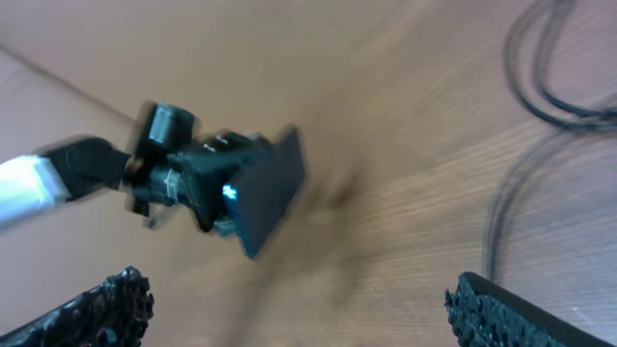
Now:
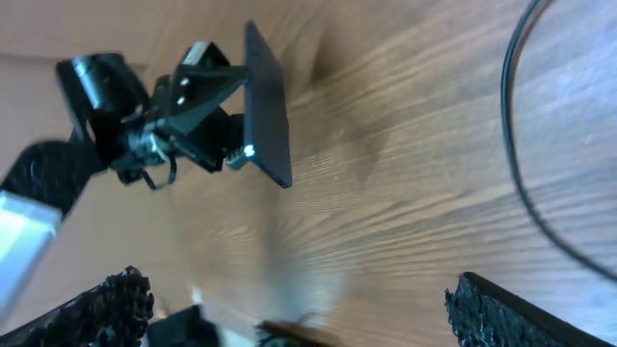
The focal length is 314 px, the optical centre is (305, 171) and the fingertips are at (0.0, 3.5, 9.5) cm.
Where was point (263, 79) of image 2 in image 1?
[281, 163]
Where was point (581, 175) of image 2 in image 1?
out of view
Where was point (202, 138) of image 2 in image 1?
[210, 191]
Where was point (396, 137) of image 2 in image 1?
[381, 268]
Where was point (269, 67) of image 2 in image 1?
[292, 162]
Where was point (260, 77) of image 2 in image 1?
[279, 160]
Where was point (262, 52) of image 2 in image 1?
[293, 148]
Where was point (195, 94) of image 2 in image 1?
[224, 150]
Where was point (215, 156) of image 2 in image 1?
[209, 213]
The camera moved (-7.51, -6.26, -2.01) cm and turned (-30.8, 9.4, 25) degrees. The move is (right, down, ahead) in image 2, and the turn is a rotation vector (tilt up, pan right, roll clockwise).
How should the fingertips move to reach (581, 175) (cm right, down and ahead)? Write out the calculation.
Same point in image 1: out of view, so can't triangulate
Depth by eye ≈ 21.6 cm
Right of the camera ≈ 19.3 cm
Down from the camera ≈ 0.3 cm
From the fingertips = (right, down, depth) - fingertips = (19.3, 0.3, 21.6) - (0.0, 3.5, 9.5) = (19.3, -3.2, 12.1) cm
Would the fingertips close on that exact spot? no
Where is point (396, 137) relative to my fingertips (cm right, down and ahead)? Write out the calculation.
Same point in image 1: (381, 268)
Lens distortion: small
Corrected for the turn = (381, 268) rotated by (30.8, -9.4, -25) degrees = (325, 70)
Disparity in x = 325 - 396 = -71 px
Pixels from centre = 325 - 305 = 20 px
Depth = (focal length · move right - pixels from centre · move ahead) / disparity = (314 · (-7.51) - 20 · (-2.01)) / (-71) = (-2358.14 - (-40.2)) / (-71) = -2317.94 / (-71) = 32.6 cm
Right of the camera = (x - centre x) · depth / focal length = (396 - 305) · 32.6 / 314 = 9.4 cm
Down from the camera = (y - centre y) · depth / focal length = (137 - 171) · 32.6 / 314 = -3.5 cm
From the fingertips = (right, down, depth) - fingertips = (9.4, -3.5, 32.6) - (0.0, 3.5, 9.5) = (9.4, -7.0, 23.1) cm
Would the fingertips close on that exact spot? no
